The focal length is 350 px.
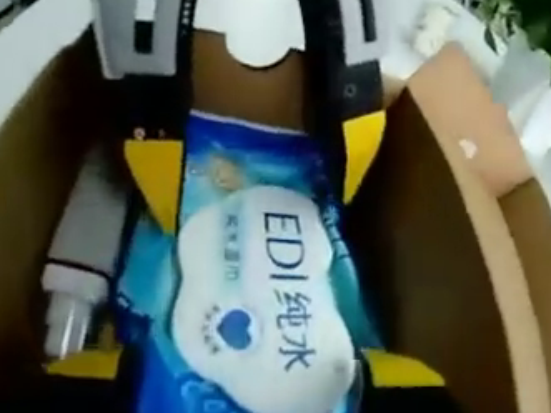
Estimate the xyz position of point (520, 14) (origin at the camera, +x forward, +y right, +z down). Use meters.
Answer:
(0.316, 0.321, -0.235)

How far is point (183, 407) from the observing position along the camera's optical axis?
99 millimetres

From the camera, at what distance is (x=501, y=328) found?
0.287 ft

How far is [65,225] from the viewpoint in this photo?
0.12 meters

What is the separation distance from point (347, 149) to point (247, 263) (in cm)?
6.1

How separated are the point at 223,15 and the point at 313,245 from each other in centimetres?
30.6

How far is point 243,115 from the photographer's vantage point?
0.16 metres

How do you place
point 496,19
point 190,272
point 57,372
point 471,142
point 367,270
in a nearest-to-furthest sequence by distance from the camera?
point 57,372
point 190,272
point 367,270
point 471,142
point 496,19

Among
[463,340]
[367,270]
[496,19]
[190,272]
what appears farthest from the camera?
[496,19]

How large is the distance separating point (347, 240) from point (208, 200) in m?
0.07

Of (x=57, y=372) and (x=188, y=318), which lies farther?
(x=188, y=318)

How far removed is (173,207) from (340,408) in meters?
0.10

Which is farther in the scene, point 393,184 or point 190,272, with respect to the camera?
point 393,184

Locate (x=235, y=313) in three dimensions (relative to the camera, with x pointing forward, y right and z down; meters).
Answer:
(0.128, -0.015, 0.041)

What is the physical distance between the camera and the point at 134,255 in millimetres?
135

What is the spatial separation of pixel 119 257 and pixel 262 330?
6.5 cm

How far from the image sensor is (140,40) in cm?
9.3

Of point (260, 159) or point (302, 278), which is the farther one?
point (260, 159)

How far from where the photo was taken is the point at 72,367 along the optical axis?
0.08 m

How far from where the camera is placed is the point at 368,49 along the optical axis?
0.381 ft

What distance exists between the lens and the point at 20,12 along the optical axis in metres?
1.49

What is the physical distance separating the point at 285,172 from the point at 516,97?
0.40 m

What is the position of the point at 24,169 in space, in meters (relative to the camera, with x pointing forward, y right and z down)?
(0.093, -0.082, -0.011)
